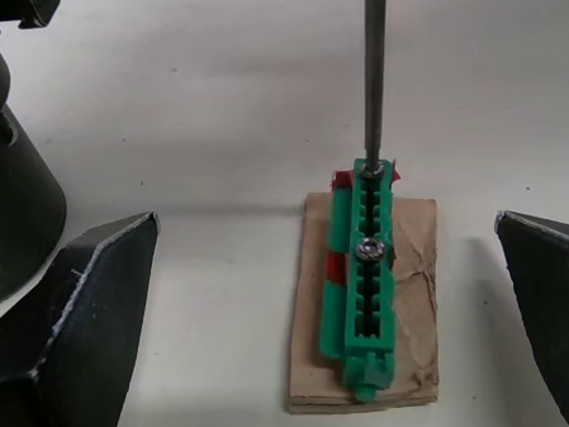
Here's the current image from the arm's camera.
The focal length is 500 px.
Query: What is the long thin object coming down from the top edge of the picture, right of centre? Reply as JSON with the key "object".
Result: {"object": "metal rod, like a screwdriver shaft"}
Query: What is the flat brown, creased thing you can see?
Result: It is a piece of cardboard.
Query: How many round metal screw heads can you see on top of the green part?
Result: Two screw heads
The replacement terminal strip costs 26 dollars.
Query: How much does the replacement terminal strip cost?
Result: 26 dollars
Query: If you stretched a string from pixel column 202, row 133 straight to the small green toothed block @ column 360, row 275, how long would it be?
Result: 6.7 cm
